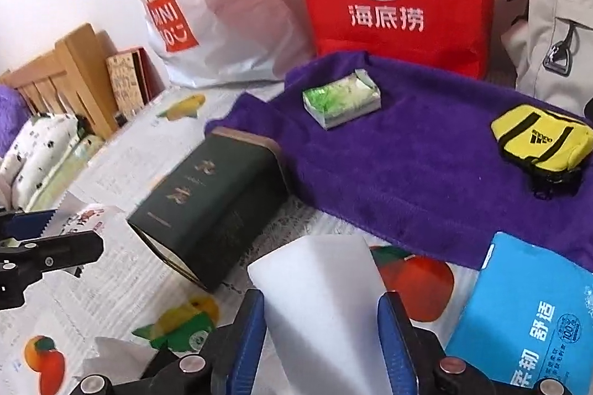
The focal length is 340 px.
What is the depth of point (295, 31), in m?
0.431
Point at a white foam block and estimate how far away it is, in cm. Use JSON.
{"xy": [327, 335], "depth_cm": 10.9}
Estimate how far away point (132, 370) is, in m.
0.175
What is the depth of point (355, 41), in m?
0.396
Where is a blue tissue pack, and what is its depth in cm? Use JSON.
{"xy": [530, 335], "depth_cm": 14.0}
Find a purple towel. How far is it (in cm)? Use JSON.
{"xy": [426, 180], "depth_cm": 29.0}
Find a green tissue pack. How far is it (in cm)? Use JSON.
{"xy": [342, 96], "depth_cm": 34.7}
